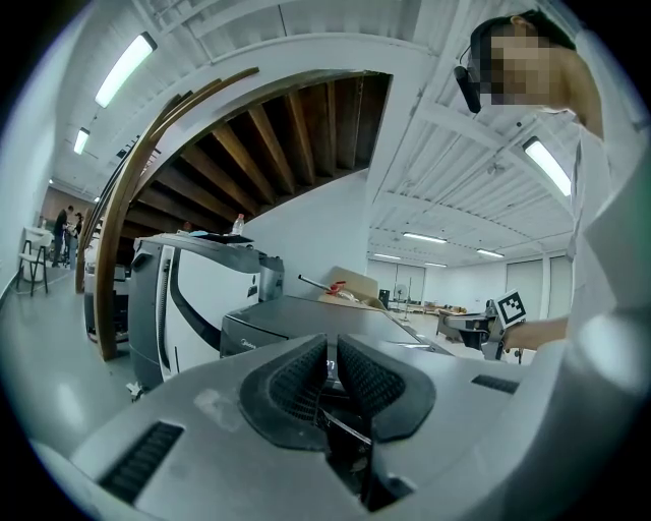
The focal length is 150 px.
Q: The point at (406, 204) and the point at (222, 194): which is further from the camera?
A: The point at (406, 204) sits farther back.
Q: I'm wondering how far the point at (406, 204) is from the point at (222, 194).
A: Looks like 2.70 m.
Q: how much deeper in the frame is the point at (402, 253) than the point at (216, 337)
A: Something like 4.17 m.
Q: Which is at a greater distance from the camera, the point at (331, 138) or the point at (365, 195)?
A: Farther: the point at (365, 195)
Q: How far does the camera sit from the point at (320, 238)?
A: I'd say 1.82 m.
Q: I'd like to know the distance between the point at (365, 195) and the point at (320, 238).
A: About 0.80 m.
